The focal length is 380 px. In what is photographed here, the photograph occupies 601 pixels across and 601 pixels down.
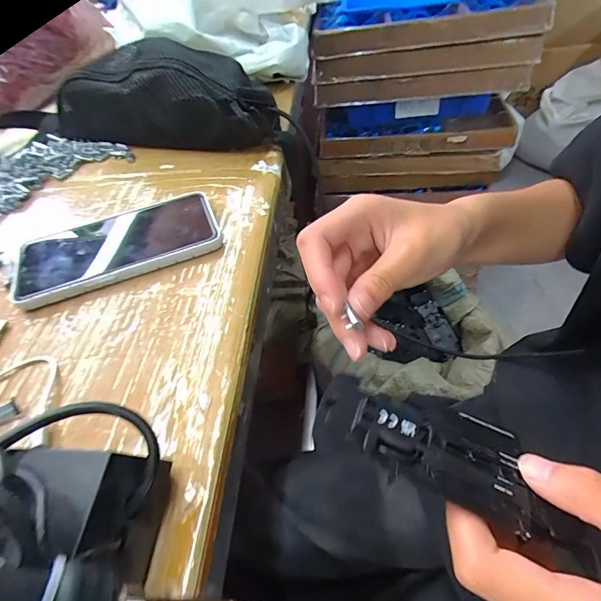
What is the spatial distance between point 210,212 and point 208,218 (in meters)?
0.014

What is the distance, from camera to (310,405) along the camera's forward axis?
0.870 meters

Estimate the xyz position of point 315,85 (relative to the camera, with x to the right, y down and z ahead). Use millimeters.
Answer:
(33, -474, 829)

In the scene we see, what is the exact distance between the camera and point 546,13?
71.3 centimetres

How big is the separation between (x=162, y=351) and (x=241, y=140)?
0.852ft

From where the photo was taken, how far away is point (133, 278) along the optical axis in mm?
303

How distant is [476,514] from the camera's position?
0.468 ft

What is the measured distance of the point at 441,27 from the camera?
753 mm

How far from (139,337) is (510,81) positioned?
919 mm

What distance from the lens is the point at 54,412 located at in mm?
175

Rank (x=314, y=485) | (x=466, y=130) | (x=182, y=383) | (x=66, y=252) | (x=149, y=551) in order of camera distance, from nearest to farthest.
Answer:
(x=149, y=551) < (x=182, y=383) < (x=66, y=252) < (x=314, y=485) < (x=466, y=130)

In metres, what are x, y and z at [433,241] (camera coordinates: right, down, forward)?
(0.070, -0.031, 0.199)

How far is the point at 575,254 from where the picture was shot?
31.0 centimetres

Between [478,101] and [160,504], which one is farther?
[478,101]

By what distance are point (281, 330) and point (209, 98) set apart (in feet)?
1.590

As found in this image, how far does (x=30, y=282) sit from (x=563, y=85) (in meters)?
1.974

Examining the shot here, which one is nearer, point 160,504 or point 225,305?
point 160,504

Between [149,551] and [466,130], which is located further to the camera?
[466,130]

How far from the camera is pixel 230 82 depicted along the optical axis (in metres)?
0.403

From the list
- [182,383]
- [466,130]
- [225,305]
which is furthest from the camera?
[466,130]

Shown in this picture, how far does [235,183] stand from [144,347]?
0.194 metres

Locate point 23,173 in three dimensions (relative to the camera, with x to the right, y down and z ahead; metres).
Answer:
(-0.300, -0.138, 0.408)

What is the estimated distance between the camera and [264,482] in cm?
46.5
